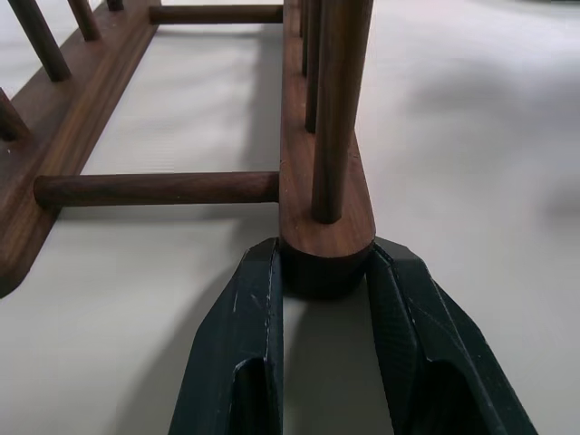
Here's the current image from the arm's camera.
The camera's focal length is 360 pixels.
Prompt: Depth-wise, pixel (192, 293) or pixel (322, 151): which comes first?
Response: pixel (322, 151)

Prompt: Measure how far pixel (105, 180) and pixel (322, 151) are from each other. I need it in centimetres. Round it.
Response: 7

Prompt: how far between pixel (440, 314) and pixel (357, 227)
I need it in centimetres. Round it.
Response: 3

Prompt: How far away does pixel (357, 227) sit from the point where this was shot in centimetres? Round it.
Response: 9

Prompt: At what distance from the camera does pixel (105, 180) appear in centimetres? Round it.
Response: 11

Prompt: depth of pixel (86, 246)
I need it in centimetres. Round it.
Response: 11

